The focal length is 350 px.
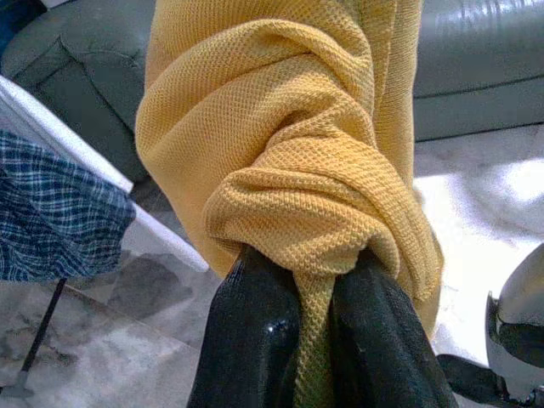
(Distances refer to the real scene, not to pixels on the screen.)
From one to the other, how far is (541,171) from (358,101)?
113.6cm

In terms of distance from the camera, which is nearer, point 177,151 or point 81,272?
point 177,151

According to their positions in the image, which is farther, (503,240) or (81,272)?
(503,240)

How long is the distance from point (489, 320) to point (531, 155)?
31.27 inches

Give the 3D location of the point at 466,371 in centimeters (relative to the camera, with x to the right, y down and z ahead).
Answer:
(36.4, 31.5, 63.8)

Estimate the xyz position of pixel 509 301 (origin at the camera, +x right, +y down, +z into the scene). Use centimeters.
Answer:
(26.7, 11.0, 38.2)

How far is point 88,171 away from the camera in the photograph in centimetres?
52.0

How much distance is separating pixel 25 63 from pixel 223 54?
105.5cm

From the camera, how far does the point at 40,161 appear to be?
1.574 ft

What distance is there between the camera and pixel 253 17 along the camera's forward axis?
0.082 m

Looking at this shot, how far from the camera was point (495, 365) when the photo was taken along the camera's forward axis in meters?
0.469

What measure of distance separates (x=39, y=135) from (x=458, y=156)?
3.464 feet

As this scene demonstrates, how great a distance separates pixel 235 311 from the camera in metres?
0.060

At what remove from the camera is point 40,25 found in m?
0.893

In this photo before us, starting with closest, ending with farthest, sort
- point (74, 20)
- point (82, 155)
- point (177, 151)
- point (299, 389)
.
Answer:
point (299, 389)
point (177, 151)
point (82, 155)
point (74, 20)

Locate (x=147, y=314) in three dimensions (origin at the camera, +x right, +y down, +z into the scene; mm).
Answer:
(-343, 303, 932)

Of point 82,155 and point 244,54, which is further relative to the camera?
point 82,155

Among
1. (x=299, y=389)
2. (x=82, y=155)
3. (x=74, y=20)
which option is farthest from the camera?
(x=74, y=20)

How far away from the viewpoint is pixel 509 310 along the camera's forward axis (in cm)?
38.5

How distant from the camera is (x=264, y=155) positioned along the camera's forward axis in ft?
0.242

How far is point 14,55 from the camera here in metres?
0.878
